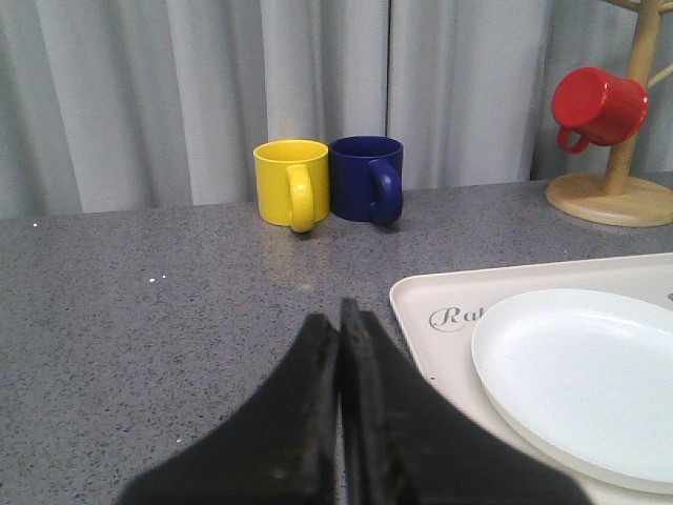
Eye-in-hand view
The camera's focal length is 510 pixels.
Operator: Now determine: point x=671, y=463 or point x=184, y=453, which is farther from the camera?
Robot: Point x=671, y=463.
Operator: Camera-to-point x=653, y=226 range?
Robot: 579mm.
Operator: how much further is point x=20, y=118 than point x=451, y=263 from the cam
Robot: 124mm.
